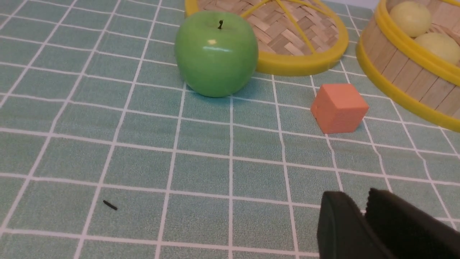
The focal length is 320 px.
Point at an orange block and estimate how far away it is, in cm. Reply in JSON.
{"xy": [339, 106], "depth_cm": 30.6}
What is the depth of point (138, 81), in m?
0.325
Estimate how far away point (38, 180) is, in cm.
22.9
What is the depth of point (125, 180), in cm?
24.4
